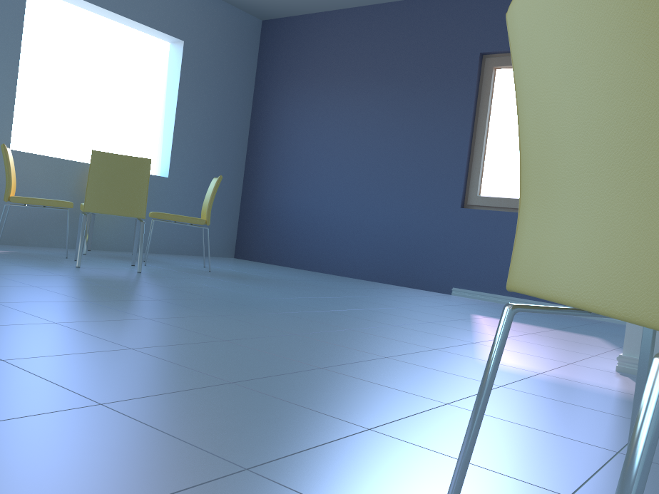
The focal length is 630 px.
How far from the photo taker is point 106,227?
5.37 metres

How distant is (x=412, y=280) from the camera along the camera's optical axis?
538 centimetres

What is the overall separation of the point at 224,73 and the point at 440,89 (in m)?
2.21

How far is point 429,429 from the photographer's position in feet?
4.31

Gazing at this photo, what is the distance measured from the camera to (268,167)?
6420 millimetres

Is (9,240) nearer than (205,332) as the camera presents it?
No

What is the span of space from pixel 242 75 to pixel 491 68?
2.59 m

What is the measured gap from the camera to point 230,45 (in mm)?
6267

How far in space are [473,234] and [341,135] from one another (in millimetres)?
1616

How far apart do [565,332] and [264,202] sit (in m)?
3.68

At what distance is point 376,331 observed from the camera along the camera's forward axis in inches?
103

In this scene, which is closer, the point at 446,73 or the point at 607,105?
the point at 607,105

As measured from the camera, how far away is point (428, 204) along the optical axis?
5.33 m

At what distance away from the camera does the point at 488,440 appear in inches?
50.9

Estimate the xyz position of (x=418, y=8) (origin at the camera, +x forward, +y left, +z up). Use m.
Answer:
(5.49, -0.77, 2.07)

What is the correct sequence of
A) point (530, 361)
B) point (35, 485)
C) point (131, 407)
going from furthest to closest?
1. point (530, 361)
2. point (131, 407)
3. point (35, 485)

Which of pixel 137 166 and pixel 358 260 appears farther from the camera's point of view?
pixel 358 260

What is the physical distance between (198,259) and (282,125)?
1.61m

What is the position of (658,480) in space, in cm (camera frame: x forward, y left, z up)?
(117, -60, -43)

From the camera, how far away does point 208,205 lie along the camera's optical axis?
453 centimetres

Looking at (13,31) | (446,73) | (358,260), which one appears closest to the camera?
(13,31)

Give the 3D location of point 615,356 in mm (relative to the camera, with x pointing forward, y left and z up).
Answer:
(2737, -1228, -472)

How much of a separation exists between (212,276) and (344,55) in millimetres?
2779
